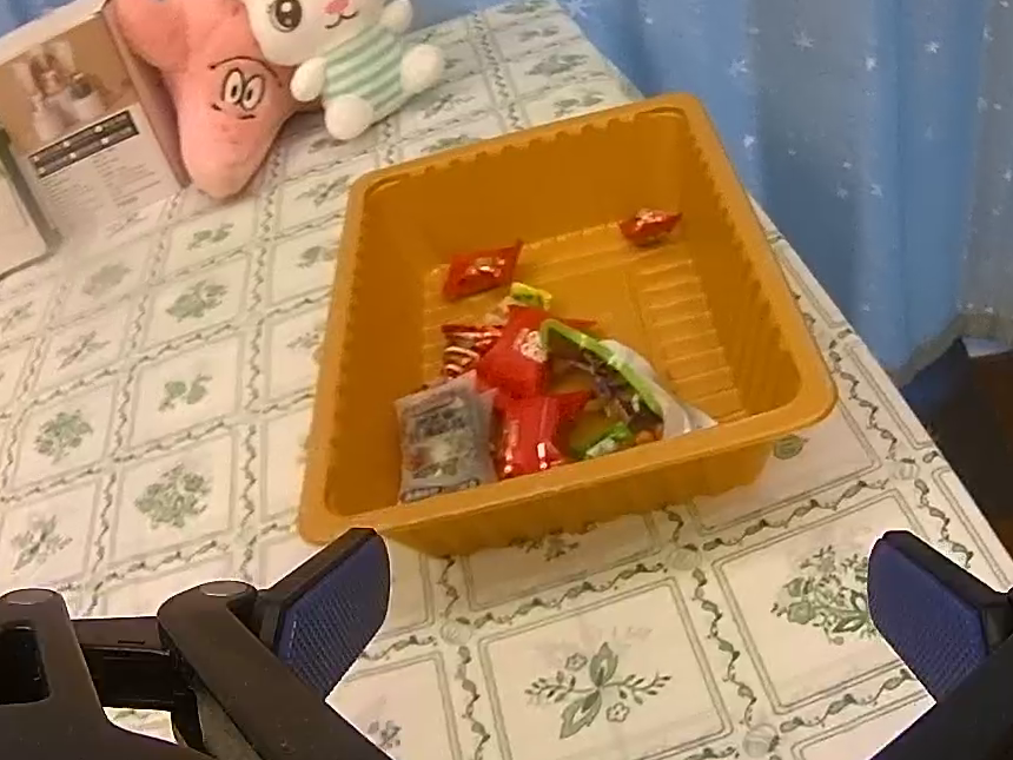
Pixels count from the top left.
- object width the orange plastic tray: 212 millimeters
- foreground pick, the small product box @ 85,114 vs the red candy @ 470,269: The red candy
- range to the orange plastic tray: 470 millimeters
